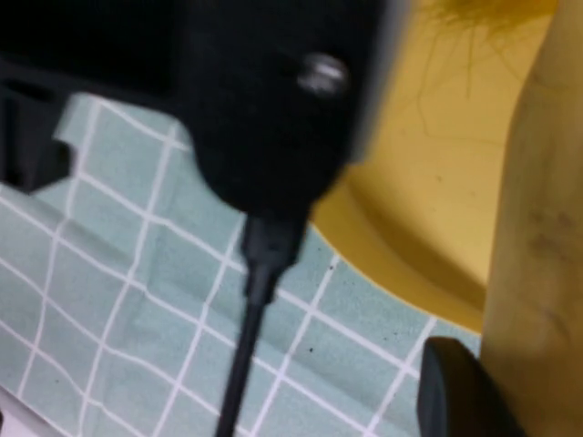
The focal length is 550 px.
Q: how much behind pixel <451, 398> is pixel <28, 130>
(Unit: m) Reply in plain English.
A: Approximately 0.047 meters.
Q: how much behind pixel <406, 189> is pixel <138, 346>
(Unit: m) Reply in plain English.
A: Approximately 0.075 meters.
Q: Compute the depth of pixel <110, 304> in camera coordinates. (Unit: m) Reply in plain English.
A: Approximately 0.303 meters.
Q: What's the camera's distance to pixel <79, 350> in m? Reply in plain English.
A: Estimated at 0.319 meters.
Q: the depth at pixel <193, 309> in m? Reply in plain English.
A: Its depth is about 0.281 meters.
